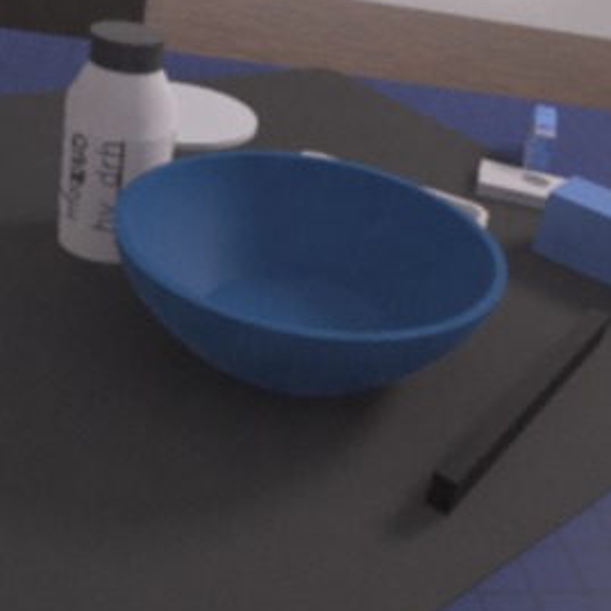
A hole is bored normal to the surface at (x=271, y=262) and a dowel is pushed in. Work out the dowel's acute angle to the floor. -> Roughly 49°
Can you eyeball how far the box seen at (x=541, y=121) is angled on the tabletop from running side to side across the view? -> Roughly 77°
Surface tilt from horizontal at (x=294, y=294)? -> Roughly 0°
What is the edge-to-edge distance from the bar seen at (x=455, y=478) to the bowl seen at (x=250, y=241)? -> Roughly 0.026 m
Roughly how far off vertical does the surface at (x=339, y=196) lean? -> Roughly 26°
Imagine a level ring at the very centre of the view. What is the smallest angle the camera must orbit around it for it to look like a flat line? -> Roughly 31°
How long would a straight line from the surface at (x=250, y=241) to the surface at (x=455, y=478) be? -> Roughly 0.163 m
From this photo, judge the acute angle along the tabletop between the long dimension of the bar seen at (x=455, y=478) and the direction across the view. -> Roughly 54°
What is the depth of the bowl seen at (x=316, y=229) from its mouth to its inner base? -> Roughly 0.045 m
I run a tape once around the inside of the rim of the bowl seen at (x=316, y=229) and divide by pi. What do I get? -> Roughly 0.145 m
